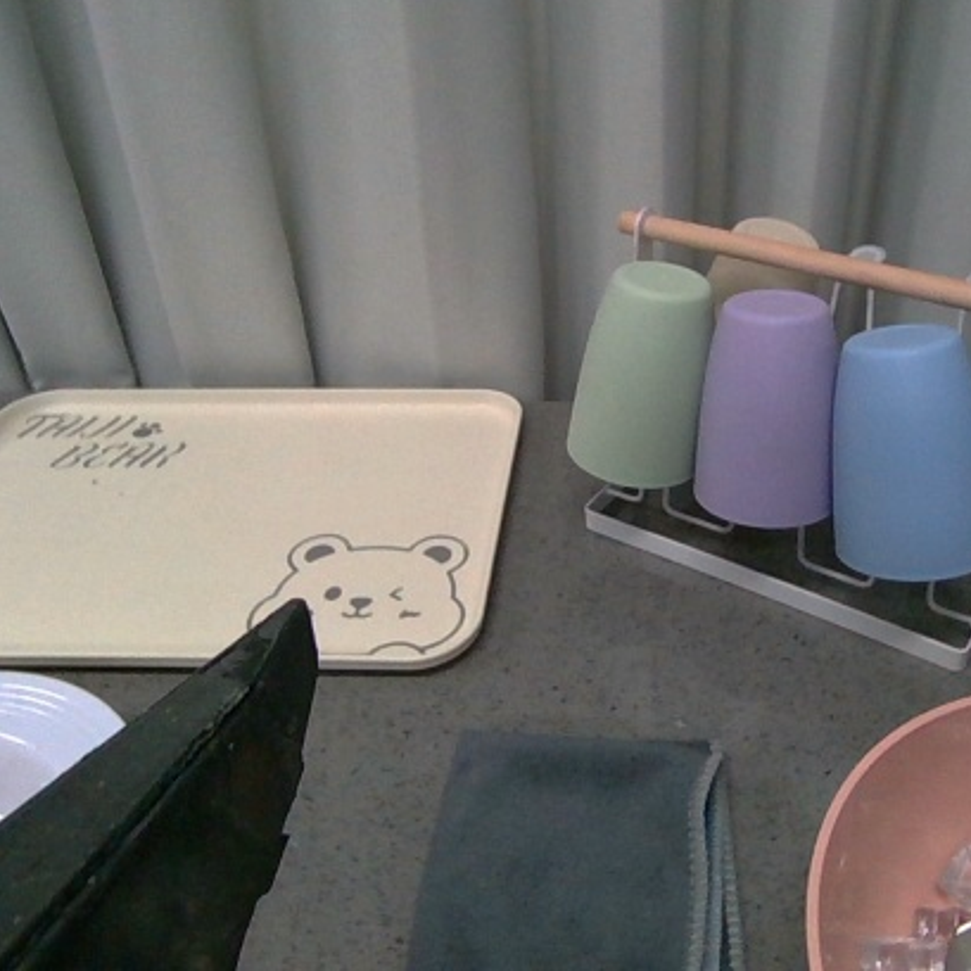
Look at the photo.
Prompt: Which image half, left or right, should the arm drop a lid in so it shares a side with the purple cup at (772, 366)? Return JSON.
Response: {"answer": "right"}

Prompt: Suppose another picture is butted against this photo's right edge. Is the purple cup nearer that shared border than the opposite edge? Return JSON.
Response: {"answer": "yes"}

